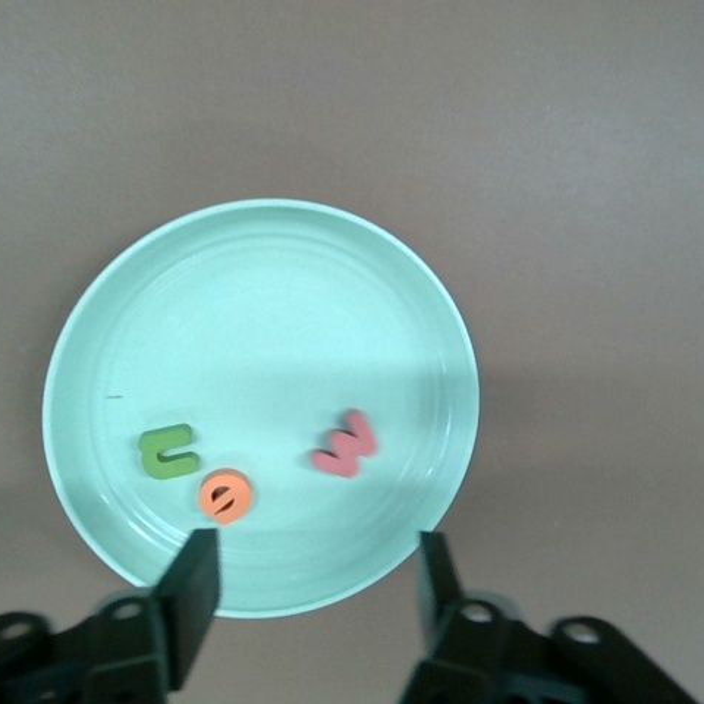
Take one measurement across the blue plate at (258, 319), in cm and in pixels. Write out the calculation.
True size ≈ 19.8 cm
Edge pixels: (61, 334), (462, 477)
Apparent size = √((462 - 61)² + (477 - 334)²) = 426 px
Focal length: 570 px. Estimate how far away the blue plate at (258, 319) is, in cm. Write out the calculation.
Depth = focal length × true size / apparent size = 570 × 19.8 / 426 = 26.5 cm
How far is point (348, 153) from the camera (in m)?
0.27
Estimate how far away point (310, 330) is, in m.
0.28
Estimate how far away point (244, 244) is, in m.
0.26
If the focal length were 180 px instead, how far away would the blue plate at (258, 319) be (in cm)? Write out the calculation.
Depth = focal length × true size / apparent size = 180 × 19.8 / 426 = 8.4 cm
